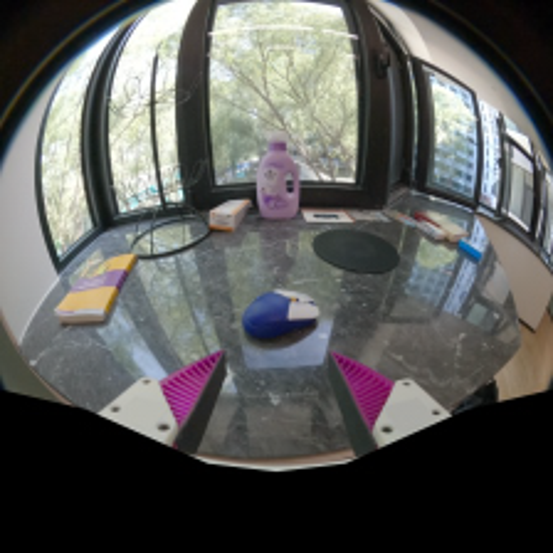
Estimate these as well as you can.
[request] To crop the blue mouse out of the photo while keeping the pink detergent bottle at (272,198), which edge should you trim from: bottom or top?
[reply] Bottom
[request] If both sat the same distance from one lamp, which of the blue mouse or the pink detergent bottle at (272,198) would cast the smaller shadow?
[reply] The blue mouse
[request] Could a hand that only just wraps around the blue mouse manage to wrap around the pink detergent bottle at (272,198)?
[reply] No
